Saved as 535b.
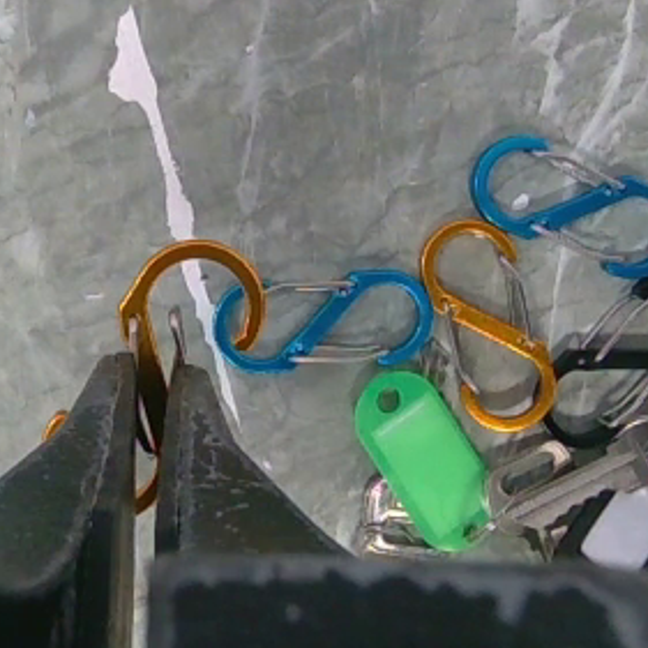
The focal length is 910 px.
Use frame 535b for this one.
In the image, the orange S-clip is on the right.
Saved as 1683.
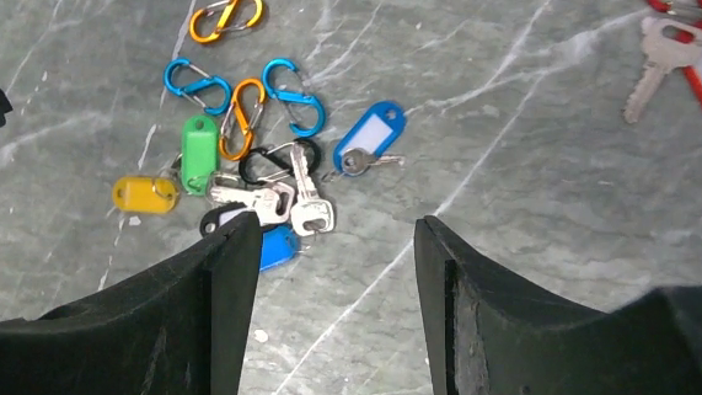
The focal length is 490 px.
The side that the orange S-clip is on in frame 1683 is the left.
